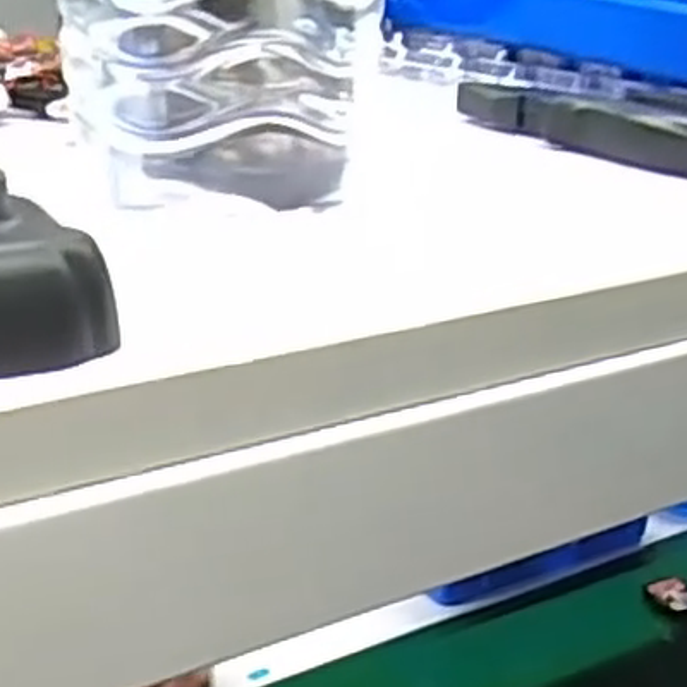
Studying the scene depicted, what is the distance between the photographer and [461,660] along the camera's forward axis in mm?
817

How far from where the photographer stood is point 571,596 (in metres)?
0.892

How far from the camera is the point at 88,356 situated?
180 mm

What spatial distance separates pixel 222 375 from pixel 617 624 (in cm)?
73.5

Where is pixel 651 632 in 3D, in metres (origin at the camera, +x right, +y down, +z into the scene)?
(0.235, 0.220, 0.839)

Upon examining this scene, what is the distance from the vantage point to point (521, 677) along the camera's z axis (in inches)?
31.51

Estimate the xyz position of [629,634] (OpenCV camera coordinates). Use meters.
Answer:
(0.218, 0.222, 0.839)

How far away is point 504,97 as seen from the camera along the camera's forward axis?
15.27 inches

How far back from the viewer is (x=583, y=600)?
2.903 ft

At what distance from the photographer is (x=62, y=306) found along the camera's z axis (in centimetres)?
17.6

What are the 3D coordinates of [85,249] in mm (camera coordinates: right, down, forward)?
(-41, -15, 181)

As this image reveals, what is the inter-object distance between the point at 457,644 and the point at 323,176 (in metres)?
0.657

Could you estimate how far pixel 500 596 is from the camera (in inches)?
33.76

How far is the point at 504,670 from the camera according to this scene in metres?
0.807
